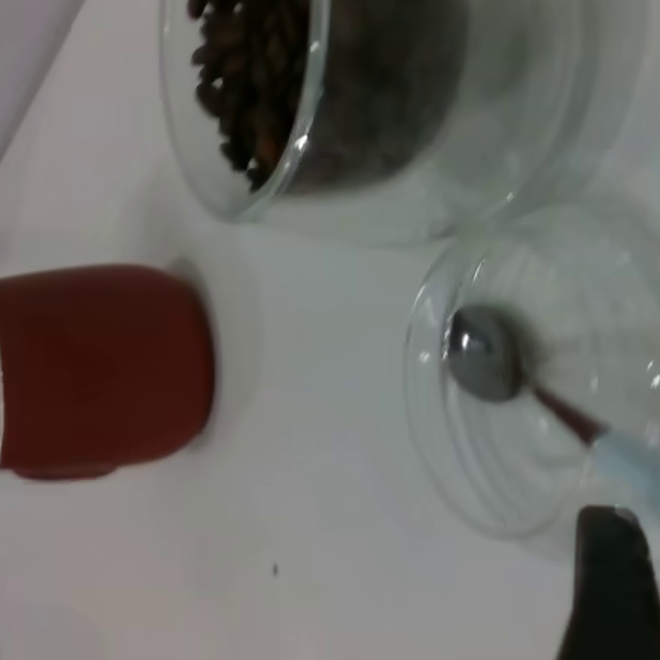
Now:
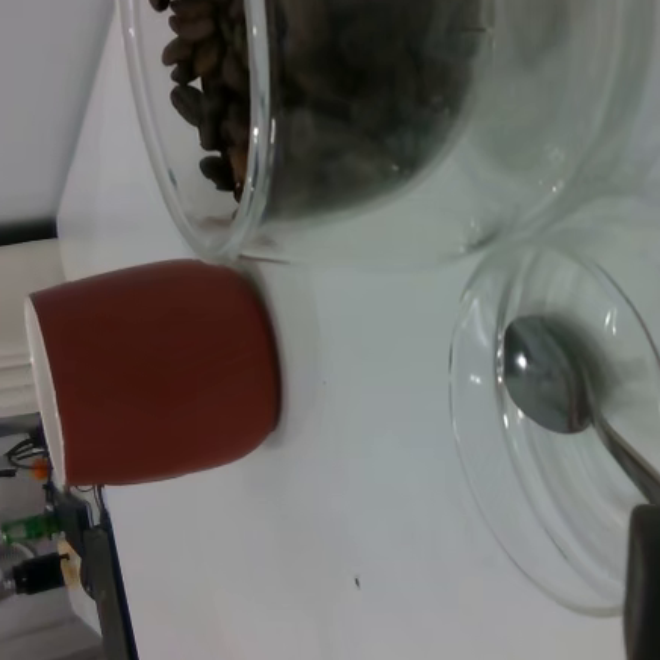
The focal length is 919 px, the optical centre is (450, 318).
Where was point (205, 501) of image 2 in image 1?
[111, 509]
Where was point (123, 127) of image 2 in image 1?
[62, 142]
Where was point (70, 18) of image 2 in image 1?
[22, 34]
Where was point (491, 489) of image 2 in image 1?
[424, 462]
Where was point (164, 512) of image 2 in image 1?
[58, 526]
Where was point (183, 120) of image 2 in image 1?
[205, 110]
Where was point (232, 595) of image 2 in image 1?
[132, 602]
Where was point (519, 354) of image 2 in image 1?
[464, 335]
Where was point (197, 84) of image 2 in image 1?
[218, 82]
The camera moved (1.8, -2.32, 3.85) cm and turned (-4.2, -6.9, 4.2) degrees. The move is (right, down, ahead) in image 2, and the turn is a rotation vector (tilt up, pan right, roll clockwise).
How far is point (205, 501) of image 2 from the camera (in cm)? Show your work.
Same point in image 1: (111, 509)
Lens distortion: small
With the camera's turn undone = (111, 509) rotated by (4.2, 6.9, -4.2) degrees = (247, 453)
Disparity in y = 453 - 501 = -48 px
Pixels from centre = 453 - 318 = 135 px
Depth = (focal length × move down - pixels from centre × move ahead) / disparity = (919 × (-2.32) - 135 × 3.85) / (-48) = (-2132.08 - 519.75) / (-48) = -2651.83 / (-48) = 55.2 cm
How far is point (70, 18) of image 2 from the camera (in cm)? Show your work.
Same point in image 1: (22, 34)
Lens distortion: small
With the camera's turn undone = (22, 34) rotated by (4.2, 6.9, -4.2) degrees = (121, 2)
Disparity in x = 121 - 70 = 51 px
Pixels from centre = 121 - 450 = -329 px
Depth = (focal length × move right - pixels from centre × move ahead) / disparity = (919 × 1.8 - (-329) × 3.85) / 51 = (1654.2 - (-1266.65)) / 51 = 2920.85 / 51 = 57.3 cm
